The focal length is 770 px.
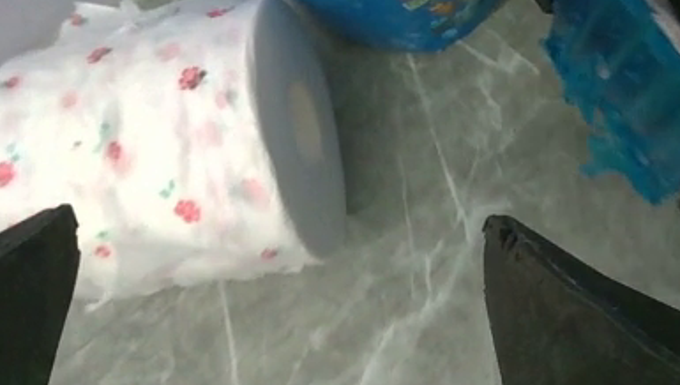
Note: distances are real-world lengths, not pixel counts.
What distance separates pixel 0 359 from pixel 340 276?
243 mm

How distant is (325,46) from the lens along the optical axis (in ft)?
1.200

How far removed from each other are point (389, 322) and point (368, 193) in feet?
0.190

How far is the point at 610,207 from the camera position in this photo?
32.5 cm

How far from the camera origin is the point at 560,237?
1.080 feet

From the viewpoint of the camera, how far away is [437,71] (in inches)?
13.80

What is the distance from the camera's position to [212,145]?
25.9 cm

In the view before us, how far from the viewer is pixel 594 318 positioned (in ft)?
0.310

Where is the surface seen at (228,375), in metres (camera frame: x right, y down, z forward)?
(-0.052, 0.084, 0.360)

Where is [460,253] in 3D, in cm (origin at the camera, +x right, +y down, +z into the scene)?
(5.2, 2.6, 33.9)

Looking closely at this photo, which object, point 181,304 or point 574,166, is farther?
point 181,304

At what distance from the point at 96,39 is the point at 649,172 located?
0.677 ft

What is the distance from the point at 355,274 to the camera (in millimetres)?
350

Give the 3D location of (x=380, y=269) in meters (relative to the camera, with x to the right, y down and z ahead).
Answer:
(0.018, 0.034, 0.348)

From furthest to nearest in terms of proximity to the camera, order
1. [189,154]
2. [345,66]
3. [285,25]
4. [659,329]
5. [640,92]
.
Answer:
[345,66], [285,25], [189,154], [640,92], [659,329]

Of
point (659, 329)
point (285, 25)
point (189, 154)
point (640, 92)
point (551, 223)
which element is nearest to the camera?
point (659, 329)

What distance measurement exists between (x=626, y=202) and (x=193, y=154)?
0.181m

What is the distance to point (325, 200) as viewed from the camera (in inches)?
12.57

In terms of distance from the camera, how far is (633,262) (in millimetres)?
321

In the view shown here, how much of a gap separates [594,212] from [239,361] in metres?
0.171

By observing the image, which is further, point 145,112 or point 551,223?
point 551,223

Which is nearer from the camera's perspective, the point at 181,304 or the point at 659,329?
the point at 659,329
